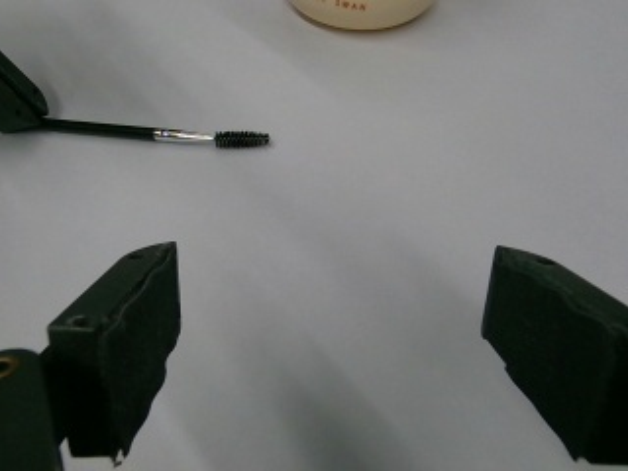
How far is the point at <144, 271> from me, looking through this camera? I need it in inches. 3.2 inches
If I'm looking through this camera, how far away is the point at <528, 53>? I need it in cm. 25.2 centimeters
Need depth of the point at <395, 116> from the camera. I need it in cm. 22.1 centimeters
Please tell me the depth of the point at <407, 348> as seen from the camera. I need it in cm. 15.4 centimeters
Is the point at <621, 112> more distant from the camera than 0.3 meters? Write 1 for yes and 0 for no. 0
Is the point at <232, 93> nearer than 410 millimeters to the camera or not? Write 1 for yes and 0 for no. 1
